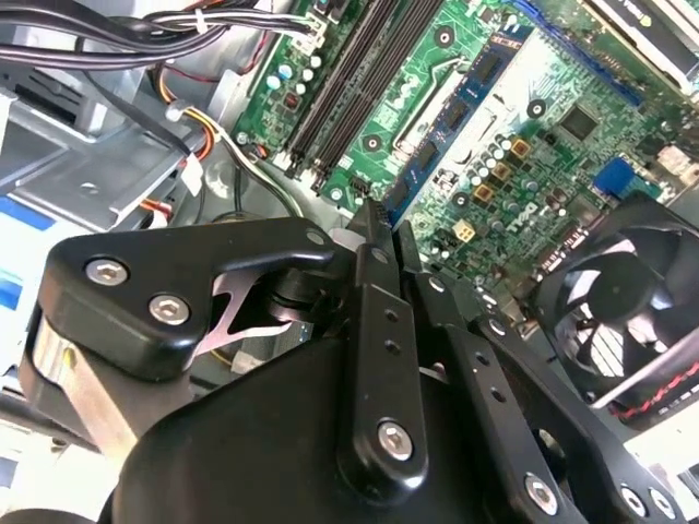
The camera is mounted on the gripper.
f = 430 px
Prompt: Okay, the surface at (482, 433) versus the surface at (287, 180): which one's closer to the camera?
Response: surface at (482, 433)

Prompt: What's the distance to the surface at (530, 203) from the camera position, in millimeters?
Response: 306

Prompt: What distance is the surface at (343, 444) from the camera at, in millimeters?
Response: 65

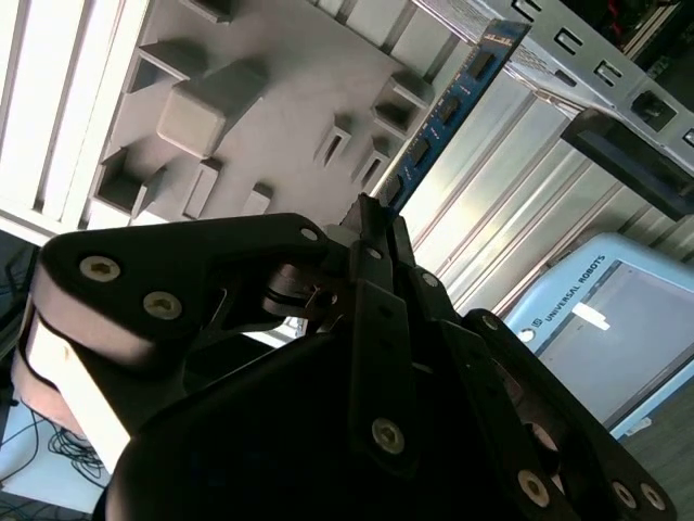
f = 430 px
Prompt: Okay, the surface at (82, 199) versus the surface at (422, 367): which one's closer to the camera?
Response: surface at (422, 367)

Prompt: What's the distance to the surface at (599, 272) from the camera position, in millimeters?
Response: 381

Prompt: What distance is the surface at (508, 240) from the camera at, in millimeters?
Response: 402

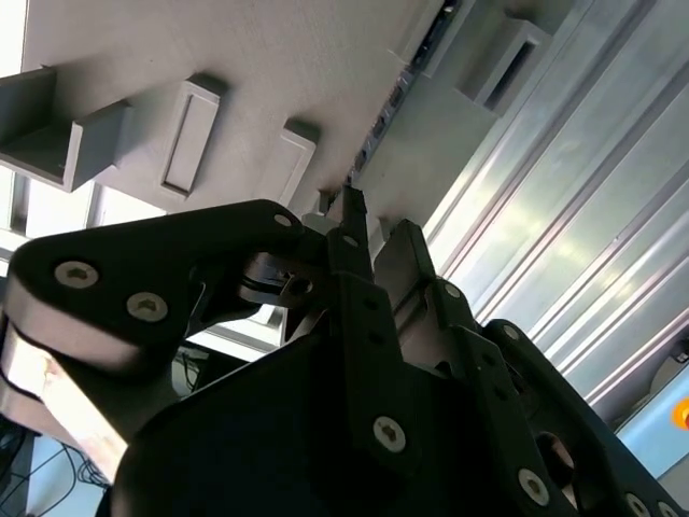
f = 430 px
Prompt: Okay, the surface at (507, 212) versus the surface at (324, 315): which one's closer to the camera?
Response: surface at (324, 315)

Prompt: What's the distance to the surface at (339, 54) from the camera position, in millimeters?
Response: 188

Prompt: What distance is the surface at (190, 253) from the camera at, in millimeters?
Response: 88

